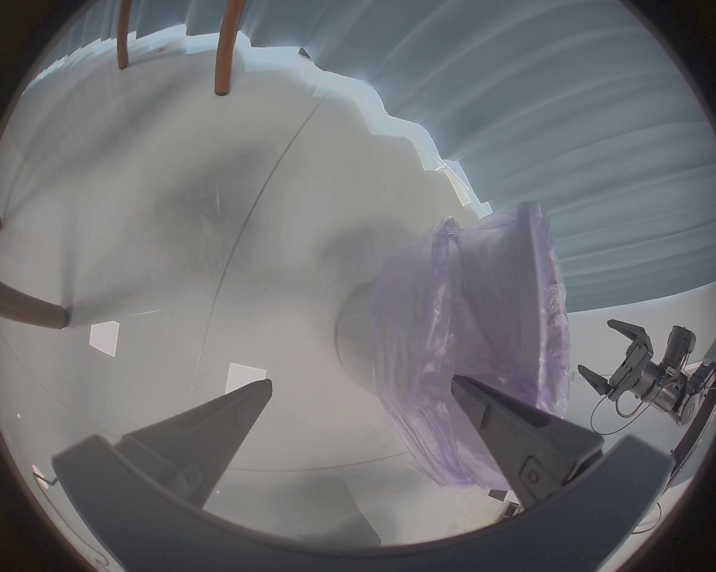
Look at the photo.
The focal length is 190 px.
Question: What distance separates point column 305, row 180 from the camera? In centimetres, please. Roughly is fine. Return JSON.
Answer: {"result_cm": 27}

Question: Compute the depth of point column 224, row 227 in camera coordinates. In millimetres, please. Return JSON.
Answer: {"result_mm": 208}

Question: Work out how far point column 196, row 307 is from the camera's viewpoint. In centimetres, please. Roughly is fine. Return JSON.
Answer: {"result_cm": 18}

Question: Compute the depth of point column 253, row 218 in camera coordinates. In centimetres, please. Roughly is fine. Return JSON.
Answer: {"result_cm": 23}

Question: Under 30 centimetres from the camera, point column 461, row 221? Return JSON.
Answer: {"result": false}

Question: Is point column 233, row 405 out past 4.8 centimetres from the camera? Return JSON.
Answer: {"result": true}

